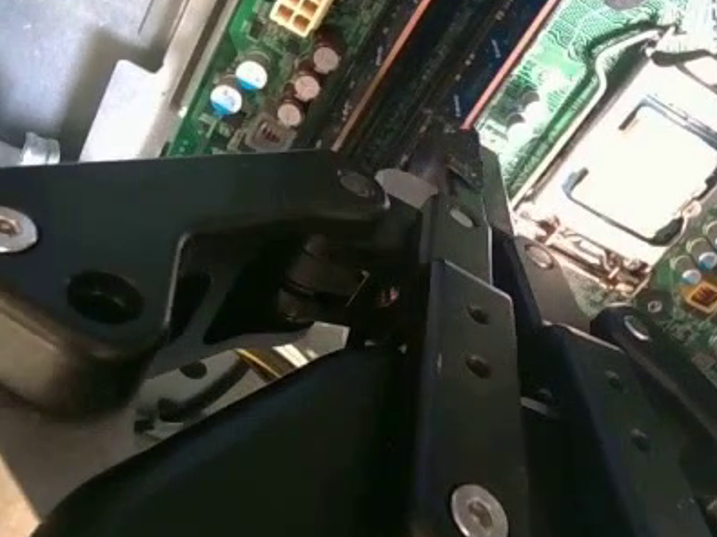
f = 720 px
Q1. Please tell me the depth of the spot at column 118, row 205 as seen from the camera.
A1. 3.3 in.

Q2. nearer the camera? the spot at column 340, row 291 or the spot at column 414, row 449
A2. The spot at column 414, row 449.

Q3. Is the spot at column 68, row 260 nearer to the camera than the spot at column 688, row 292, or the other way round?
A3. The spot at column 68, row 260.

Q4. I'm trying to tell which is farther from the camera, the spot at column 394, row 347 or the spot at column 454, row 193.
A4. The spot at column 454, row 193.

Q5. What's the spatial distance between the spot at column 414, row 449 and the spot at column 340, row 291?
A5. 1.7 in.

